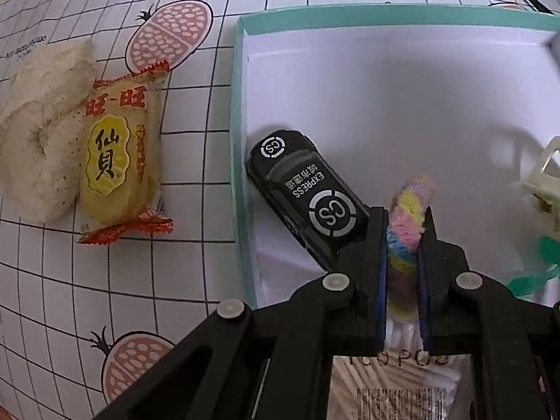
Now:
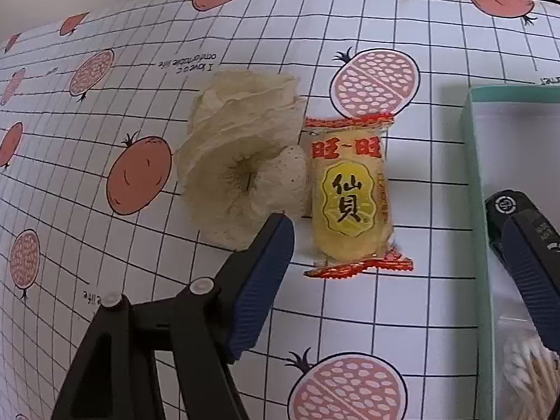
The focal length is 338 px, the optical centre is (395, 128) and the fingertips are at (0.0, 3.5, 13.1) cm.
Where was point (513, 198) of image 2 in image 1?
[283, 138]
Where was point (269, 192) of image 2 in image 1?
[53, 159]
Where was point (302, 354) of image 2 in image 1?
[101, 334]
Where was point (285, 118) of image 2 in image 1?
[65, 80]
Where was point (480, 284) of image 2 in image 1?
[238, 247]
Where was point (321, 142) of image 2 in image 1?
[93, 99]
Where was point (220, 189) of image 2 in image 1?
[27, 164]
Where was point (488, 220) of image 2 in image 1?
[250, 168]
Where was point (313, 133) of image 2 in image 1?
[94, 93]
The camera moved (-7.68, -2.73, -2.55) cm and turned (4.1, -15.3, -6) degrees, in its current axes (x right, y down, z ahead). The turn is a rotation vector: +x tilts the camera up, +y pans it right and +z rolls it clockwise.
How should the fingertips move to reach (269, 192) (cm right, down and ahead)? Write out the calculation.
In image 1: (53, 159)
Lens distortion: too large to triangulate
Depth ≈ 17.4 cm
Right of the camera ≈ -6.9 cm
Down from the camera ≈ 3.5 cm
From the fingertips = (right, down, depth) - fingertips = (-6.9, 3.5, 17.4) - (0.0, 3.5, 13.1) = (-6.9, 0.0, 4.3) cm
Between the fingers? no
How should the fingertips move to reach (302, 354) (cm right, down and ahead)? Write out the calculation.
In image 1: (101, 334)
Lens distortion: too large to triangulate
Depth ≈ 14.8 cm
Right of the camera ≈ -5.0 cm
Down from the camera ≈ 12.2 cm
From the fingertips = (right, down, depth) - fingertips = (-5.0, 12.2, 14.8) - (0.0, 3.5, 13.1) = (-5.0, 8.7, 1.7) cm
Between the fingers? no
